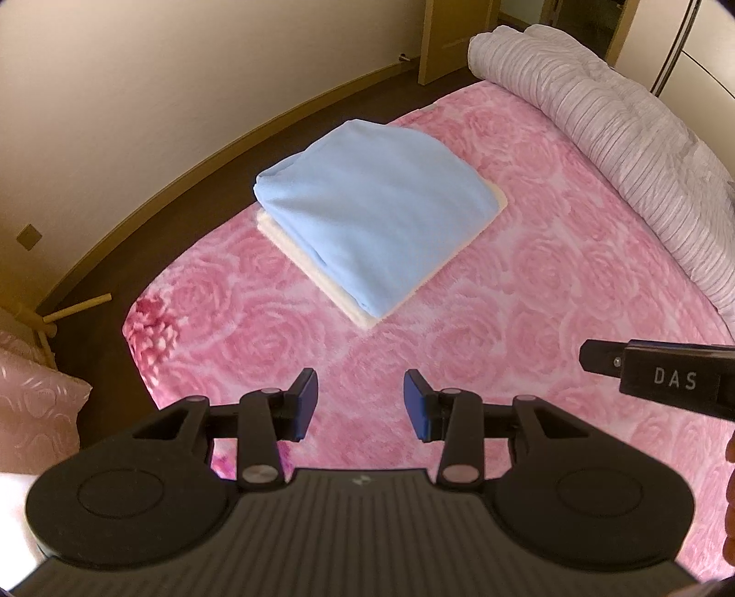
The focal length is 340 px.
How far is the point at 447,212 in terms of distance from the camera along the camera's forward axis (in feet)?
1.44

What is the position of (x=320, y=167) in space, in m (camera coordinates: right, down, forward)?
(-0.061, -0.171, 0.424)

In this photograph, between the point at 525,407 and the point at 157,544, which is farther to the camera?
the point at 525,407

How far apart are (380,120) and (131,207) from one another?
3.697ft

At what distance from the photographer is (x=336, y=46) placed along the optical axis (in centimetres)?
118.5

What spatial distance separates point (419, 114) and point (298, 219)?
408 millimetres

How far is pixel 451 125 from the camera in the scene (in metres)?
0.61

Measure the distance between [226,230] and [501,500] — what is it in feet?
1.70

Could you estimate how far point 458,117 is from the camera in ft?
2.03

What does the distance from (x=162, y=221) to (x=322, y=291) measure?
1.09 meters

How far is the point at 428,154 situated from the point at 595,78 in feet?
2.05

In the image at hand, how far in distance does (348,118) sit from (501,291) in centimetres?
125.7

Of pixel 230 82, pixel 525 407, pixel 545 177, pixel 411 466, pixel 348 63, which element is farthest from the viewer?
pixel 348 63

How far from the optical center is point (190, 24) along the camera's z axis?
2.336ft

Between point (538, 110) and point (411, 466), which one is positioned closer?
point (411, 466)

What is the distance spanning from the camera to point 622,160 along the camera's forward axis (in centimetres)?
49.7

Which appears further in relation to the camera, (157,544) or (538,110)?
(538,110)

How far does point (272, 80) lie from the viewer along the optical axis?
3.723ft

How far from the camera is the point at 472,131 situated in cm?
60.2

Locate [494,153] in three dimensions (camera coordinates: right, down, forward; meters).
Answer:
(0.243, -0.274, 0.578)

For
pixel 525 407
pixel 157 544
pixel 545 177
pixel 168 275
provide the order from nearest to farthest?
pixel 157 544
pixel 525 407
pixel 168 275
pixel 545 177

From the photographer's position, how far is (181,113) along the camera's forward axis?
3.172 feet

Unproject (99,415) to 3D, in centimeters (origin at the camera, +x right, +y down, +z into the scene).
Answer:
(-93.9, 41.6, 88.0)
